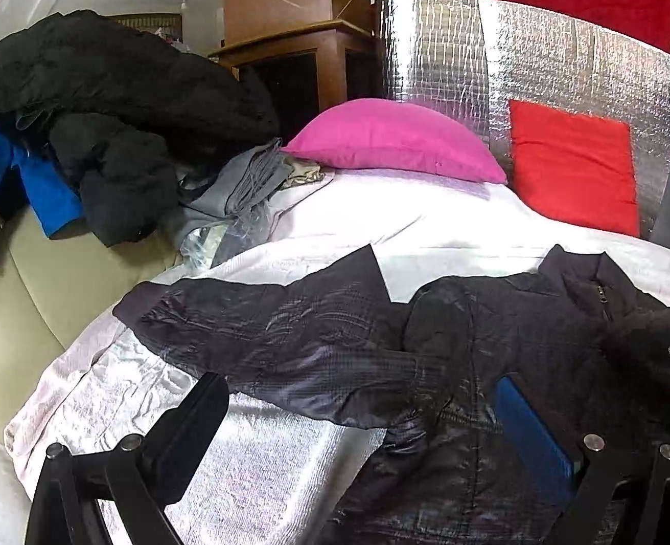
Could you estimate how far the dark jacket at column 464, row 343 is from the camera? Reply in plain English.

The camera is 27.4 centimeters from the dark jacket at column 464, row 343.

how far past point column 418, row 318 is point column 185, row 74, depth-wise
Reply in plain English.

I'd say 11.6 centimeters.

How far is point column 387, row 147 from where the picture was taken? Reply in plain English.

That's 50.9 centimeters.

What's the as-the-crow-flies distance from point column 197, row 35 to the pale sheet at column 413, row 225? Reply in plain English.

They're about 508.7 centimeters apart.

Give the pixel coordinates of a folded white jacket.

The camera can't see the folded white jacket from here.

